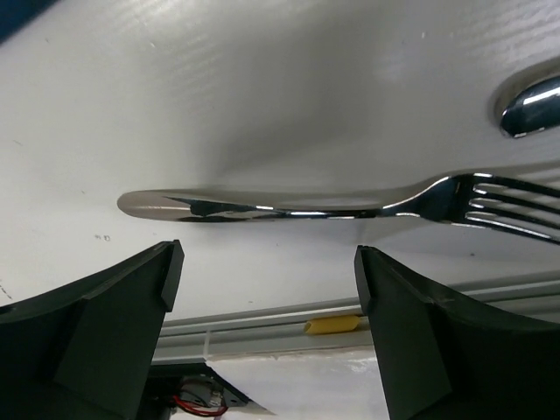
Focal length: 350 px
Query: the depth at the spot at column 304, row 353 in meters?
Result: The spot at column 304, row 353 appears at a camera distance of 0.230 m.
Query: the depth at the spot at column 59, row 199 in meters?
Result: The spot at column 59, row 199 appears at a camera distance of 0.167 m.
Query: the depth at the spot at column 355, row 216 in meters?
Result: The spot at column 355, row 216 appears at a camera distance of 0.143 m.
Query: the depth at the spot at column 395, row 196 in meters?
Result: The spot at column 395, row 196 appears at a camera distance of 0.136 m.
